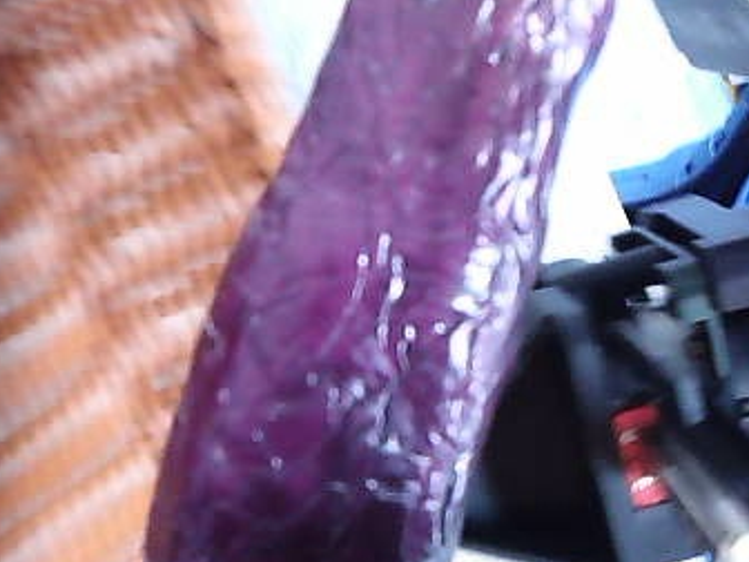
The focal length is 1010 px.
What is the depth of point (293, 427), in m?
0.096
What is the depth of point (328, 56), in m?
0.105
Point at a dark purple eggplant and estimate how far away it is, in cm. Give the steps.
Location: (351, 473)
Endpoints: (188, 386), (474, 457)
Apparent size = √((474 - 188)² + (457 - 386)²) = 295 px
Real size ≈ 2.9 cm
Depth = focal length · real size / apparent size = 1010 · 2.9 / 295 = 9.9 cm
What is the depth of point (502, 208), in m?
0.098
